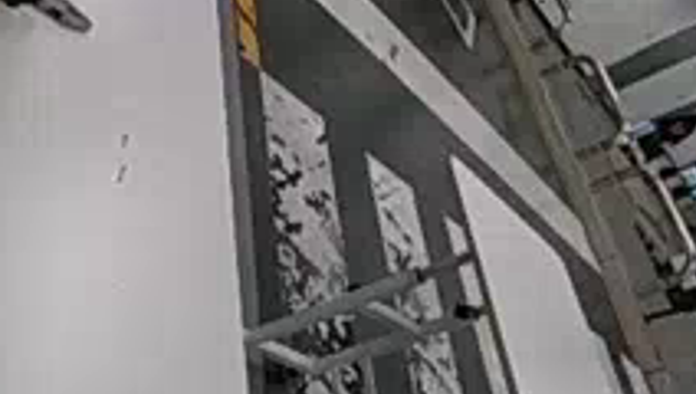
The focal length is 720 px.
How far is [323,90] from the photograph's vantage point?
300.0 centimetres

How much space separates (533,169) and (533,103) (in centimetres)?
137.0

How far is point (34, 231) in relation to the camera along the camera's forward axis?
1.493 feet

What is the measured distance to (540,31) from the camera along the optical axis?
8.638 m

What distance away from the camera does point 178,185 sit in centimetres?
61.2

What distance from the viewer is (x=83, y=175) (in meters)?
0.516

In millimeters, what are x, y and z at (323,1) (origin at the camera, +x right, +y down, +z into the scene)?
(-124, -968, 3477)

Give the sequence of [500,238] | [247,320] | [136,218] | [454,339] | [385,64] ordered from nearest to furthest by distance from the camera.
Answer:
[136,218] → [500,238] → [247,320] → [454,339] → [385,64]

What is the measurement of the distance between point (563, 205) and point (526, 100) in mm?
1313

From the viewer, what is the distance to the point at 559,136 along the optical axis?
7014 millimetres

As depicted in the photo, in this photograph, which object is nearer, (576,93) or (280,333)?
(280,333)

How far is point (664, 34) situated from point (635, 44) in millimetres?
359

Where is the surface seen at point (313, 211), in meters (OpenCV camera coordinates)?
(-0.125, 0.047, 2.470)

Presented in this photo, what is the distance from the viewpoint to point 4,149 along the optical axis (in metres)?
0.457

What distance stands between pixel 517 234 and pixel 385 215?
1.463 meters

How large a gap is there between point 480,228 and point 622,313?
209.49 inches

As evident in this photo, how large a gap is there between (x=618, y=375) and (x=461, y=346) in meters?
2.719

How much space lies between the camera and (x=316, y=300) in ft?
7.391

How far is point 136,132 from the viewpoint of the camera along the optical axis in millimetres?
589

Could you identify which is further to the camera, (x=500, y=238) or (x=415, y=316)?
(x=415, y=316)

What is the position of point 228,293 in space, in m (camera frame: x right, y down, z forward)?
(-0.103, 0.082, 0.611)

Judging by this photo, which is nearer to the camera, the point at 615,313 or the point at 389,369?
the point at 389,369

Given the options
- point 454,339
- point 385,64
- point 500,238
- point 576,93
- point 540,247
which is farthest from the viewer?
point 576,93
